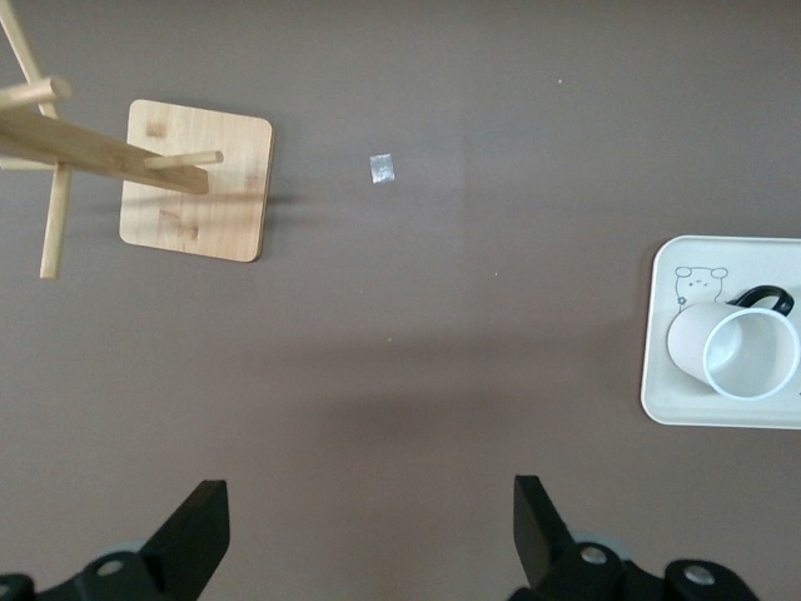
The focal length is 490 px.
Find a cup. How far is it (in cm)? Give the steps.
Location: (735, 344)
Edges: (724, 303), (752, 400)
Apparent span = √((752 - 724)² + (400 - 303)²) = 101 px
Physical span ≈ 11.0 cm
Depth = focal length · physical span / apparent span = 490 · 11.0 / 101 = 53.4 cm
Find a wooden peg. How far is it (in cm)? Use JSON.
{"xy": [213, 157], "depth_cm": 40.4}
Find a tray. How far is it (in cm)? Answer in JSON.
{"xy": [696, 268], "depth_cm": 54.6}
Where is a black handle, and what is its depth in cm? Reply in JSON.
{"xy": [755, 294], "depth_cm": 54.5}
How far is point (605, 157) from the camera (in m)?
0.534
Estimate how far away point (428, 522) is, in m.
0.597
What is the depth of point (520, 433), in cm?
57.9
